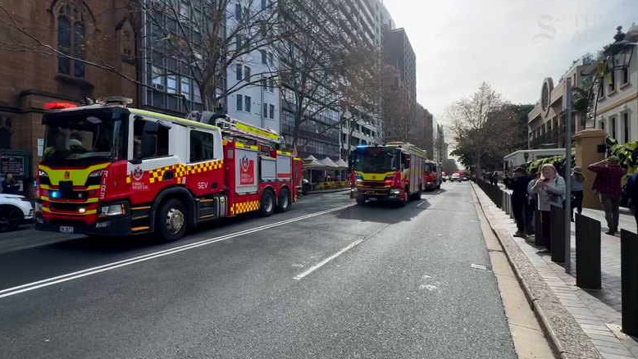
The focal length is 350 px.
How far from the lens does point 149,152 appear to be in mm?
7518

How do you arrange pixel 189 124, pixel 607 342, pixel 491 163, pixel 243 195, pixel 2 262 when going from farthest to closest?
pixel 491 163, pixel 243 195, pixel 189 124, pixel 2 262, pixel 607 342

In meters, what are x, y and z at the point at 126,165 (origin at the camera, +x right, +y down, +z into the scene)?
(-3.79, -0.27, 6.95)

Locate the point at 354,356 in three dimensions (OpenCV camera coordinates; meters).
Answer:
(0.31, 1.53, 3.06)

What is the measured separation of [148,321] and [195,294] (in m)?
0.83

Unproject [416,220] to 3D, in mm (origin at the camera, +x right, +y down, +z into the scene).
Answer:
(3170, 1350, 11534)

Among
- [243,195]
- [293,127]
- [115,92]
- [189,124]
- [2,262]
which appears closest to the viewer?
[2,262]

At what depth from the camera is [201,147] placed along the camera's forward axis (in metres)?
9.13

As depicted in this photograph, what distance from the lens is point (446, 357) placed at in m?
3.07

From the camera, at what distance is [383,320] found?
12.5ft

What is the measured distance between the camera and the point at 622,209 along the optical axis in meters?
12.5

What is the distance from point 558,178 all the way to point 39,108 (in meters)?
20.8

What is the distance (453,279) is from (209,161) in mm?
6648

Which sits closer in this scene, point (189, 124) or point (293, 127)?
point (189, 124)

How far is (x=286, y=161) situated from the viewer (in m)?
14.1

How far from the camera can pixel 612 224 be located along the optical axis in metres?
8.17

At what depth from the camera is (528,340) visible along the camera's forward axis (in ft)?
11.2

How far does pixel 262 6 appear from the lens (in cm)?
2055

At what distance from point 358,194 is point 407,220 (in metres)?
4.24

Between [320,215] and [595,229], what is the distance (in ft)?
29.5

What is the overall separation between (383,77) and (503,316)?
27365 millimetres

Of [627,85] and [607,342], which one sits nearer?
[607,342]

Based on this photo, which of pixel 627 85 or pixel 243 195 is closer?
pixel 243 195
